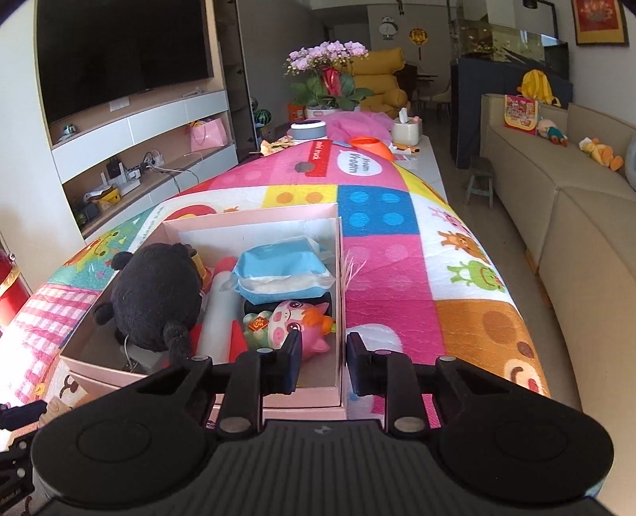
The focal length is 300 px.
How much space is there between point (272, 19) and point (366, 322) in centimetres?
432.7

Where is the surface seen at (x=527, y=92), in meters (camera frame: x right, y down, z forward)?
(1.403, -1.200, 1.394)

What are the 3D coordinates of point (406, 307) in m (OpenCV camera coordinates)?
(0.073, 0.035, 0.250)

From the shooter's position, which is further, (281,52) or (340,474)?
(281,52)

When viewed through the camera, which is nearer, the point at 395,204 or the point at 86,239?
the point at 395,204

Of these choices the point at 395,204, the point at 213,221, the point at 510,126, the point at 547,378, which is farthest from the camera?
the point at 510,126

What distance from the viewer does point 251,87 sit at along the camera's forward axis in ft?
9.363

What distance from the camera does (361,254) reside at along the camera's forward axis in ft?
1.023

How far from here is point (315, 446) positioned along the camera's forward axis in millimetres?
51

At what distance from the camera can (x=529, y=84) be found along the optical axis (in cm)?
136.6

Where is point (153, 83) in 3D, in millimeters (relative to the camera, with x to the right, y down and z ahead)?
(-1192, -1294, 1537)

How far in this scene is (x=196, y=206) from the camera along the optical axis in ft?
1.292

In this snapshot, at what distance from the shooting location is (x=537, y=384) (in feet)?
0.570

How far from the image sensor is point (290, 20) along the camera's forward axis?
3.281 meters

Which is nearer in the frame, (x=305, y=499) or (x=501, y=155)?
(x=305, y=499)

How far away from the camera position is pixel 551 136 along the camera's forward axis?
1.102 m

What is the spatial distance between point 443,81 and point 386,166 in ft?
13.925

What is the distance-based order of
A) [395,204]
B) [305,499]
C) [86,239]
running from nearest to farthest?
[305,499]
[395,204]
[86,239]

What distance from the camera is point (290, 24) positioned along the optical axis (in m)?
3.322

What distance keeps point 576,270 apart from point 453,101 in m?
1.840

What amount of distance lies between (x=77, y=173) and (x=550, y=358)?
2192 millimetres

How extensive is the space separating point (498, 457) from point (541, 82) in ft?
7.694

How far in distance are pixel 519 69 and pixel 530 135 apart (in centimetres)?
74.8
